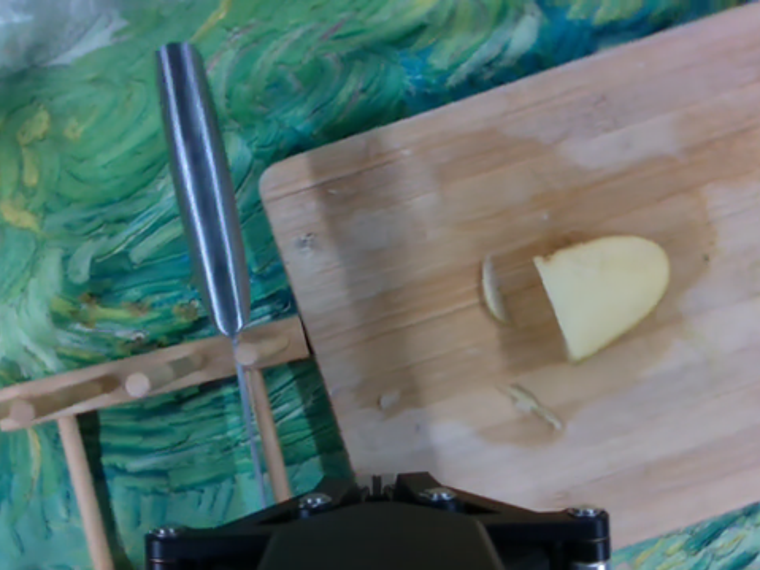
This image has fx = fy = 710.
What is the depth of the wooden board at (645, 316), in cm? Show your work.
Real size ≈ 23.5 cm
Opposite edges: (562, 68), (712, 515)
Size in pixels = sqrt((712 - 562)^2 + (515 - 68)^2) = 471 px
Distance from the camera = focal length * real size / size in pixels = 710 * 23.5 / 471 = 35.4 cm
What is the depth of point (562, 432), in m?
0.357
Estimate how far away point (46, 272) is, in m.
0.362
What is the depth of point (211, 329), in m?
0.367
